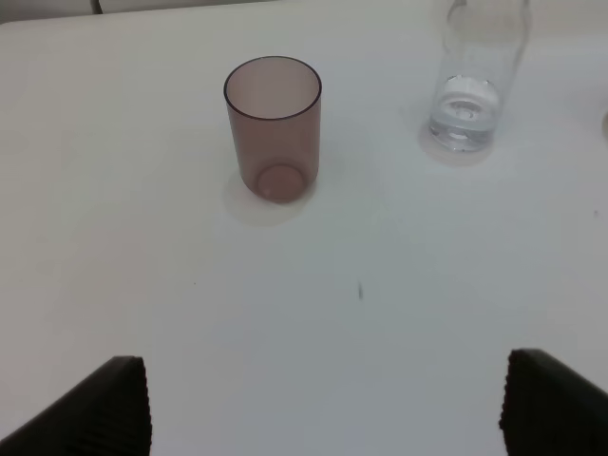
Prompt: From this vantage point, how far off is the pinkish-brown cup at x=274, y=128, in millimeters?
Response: 406 mm

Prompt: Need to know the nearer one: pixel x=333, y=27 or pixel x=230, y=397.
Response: Pixel x=230, y=397

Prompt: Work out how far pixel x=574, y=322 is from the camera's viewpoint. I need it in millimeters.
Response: 408 mm

